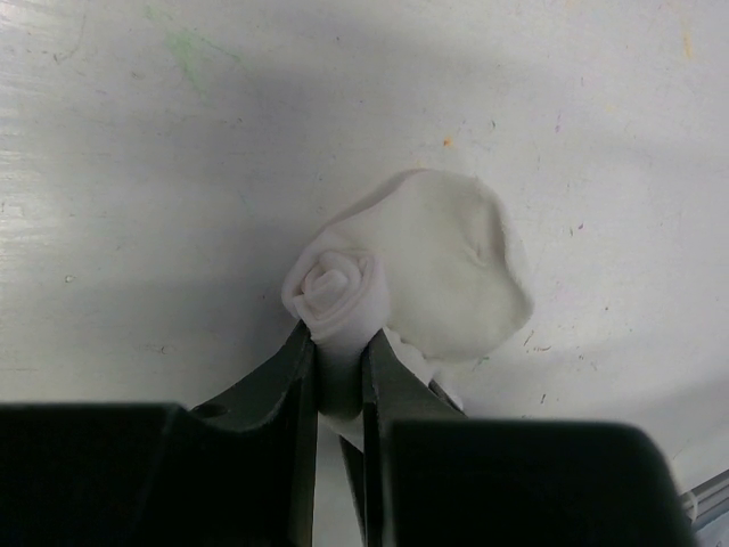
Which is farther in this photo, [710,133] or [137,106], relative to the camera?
[710,133]

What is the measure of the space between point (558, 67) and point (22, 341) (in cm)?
20.3

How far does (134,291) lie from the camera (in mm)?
128

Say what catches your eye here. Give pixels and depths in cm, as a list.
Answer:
- table [137, 171]: 11.7 cm
- plain white fabric sock [422, 268]: 16.8 cm

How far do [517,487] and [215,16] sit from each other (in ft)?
0.410

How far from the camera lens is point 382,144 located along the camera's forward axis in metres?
0.149

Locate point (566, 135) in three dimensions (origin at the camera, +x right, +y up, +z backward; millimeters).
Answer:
(87, 60, -189)

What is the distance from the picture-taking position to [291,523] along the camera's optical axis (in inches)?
3.07

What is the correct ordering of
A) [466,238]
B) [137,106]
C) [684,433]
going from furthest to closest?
[684,433] → [466,238] → [137,106]

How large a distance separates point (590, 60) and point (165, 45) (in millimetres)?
162

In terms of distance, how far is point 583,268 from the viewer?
231mm

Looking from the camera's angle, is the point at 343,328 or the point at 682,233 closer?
the point at 343,328

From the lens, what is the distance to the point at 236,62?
0.390 ft

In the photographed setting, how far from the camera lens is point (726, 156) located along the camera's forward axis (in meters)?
0.260

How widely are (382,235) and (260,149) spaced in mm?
51

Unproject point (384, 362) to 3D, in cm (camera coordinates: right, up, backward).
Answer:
(0.5, -2.0, -10.3)

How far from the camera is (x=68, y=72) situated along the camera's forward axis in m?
0.103

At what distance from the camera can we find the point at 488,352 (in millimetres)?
210
